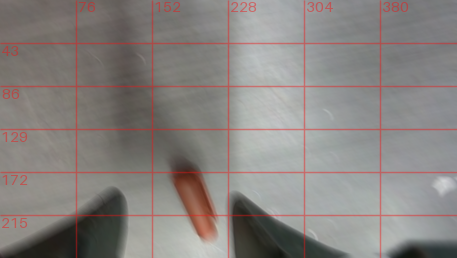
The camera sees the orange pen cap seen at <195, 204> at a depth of 7 inches.
